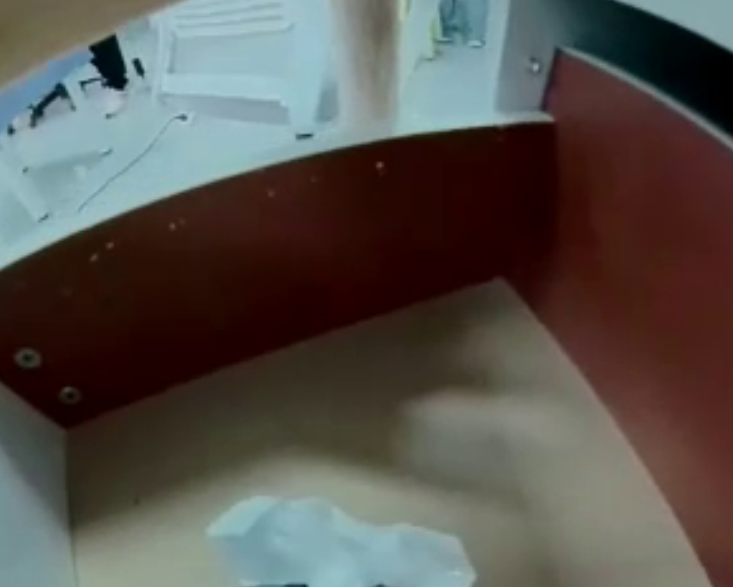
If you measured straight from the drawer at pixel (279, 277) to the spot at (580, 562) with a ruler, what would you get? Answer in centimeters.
Straight-line distance, the drawer at pixel (279, 277) to the spot at (580, 562): 17.9 cm.

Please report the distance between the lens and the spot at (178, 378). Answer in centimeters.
Relative to the camera, the spot at (178, 378) sits at a depth of 17.6 cm.

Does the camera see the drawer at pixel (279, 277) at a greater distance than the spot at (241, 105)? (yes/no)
No

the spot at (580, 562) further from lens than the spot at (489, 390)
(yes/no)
No

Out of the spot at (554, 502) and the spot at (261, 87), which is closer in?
Between the spot at (554, 502) and the spot at (261, 87), the one that comes first in depth is the spot at (554, 502).

